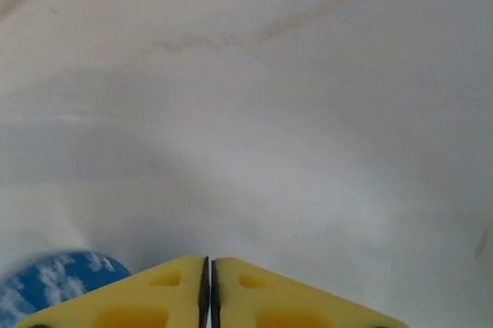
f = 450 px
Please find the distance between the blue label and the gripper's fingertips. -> Around 9.6cm to the blue label.
